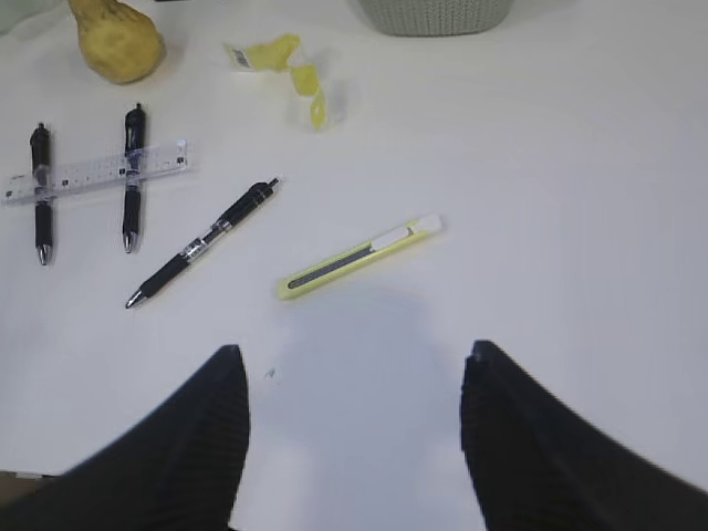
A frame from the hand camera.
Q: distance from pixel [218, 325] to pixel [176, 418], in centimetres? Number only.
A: 31.2
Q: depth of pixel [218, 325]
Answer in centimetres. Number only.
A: 38.9
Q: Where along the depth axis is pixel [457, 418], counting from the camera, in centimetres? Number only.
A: 33.6
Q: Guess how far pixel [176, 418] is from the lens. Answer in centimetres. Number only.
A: 8.6
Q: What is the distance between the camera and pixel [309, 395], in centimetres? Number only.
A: 35.7
